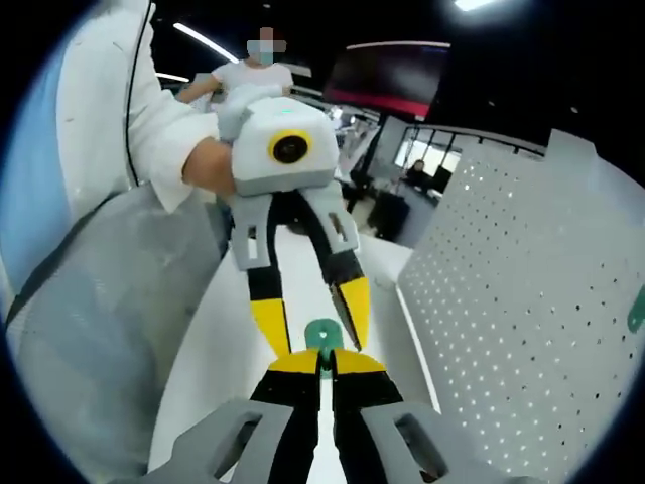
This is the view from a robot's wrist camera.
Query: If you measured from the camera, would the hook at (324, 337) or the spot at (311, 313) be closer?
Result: hook at (324, 337)
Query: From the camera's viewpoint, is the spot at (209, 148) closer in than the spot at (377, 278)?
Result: Yes
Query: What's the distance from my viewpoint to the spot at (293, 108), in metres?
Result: 0.114
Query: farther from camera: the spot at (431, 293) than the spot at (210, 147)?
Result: Yes
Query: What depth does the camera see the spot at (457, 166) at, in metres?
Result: 0.349
